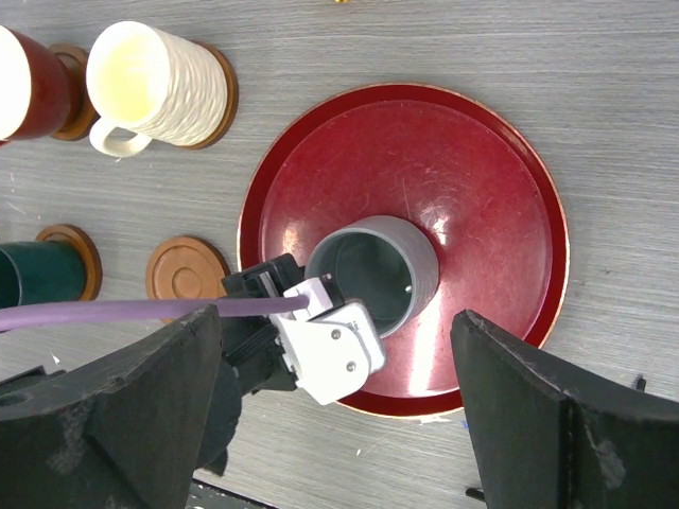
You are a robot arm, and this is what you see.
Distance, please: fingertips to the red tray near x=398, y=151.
30.0 centimetres
